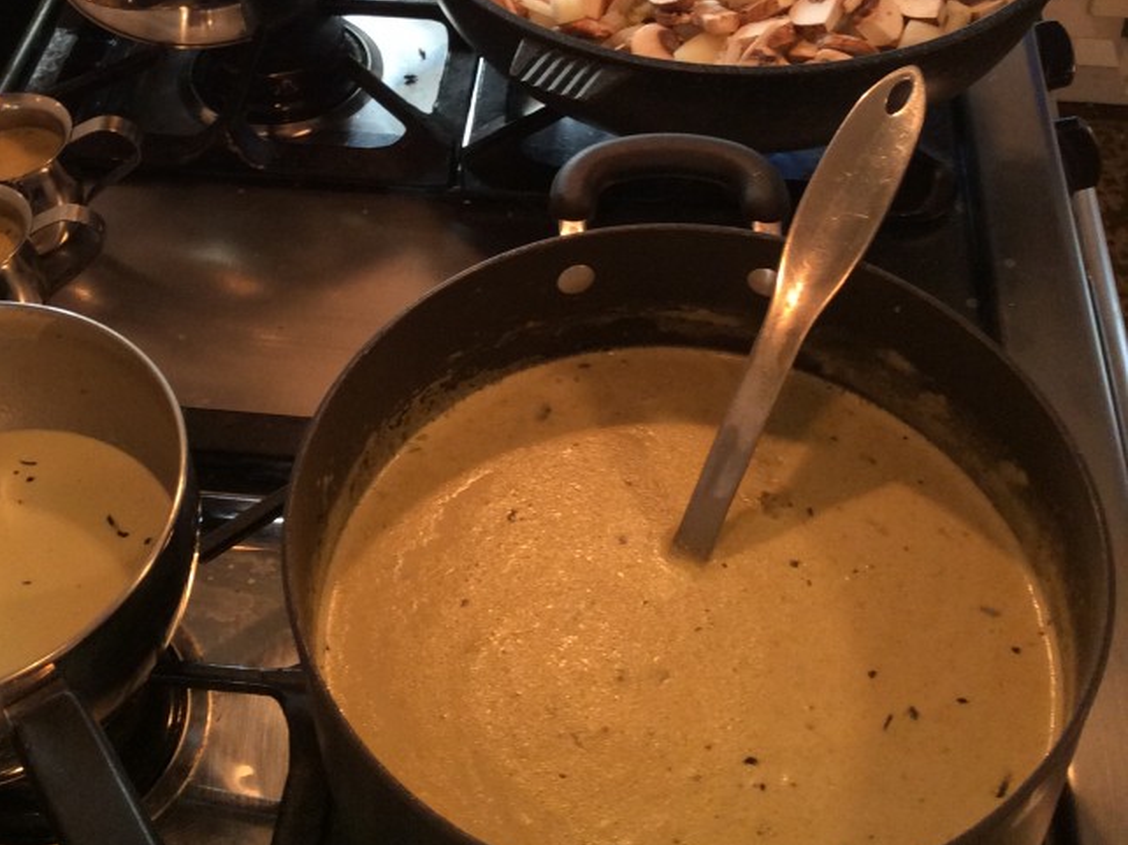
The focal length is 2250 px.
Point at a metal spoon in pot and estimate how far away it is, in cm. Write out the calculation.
Position in the image: (809, 280)
Edge pixels: (686, 554), (909, 67)
Apparent size = √((909 - 686)² + (554 - 67)²) = 536 px
Physical size ≈ 18.7 cm
Depth = focal length × physical size / apparent size = 2250 × 18.7 / 536 = 78.5 cm
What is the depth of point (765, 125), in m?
0.906
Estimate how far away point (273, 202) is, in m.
0.977
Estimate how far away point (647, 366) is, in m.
0.860
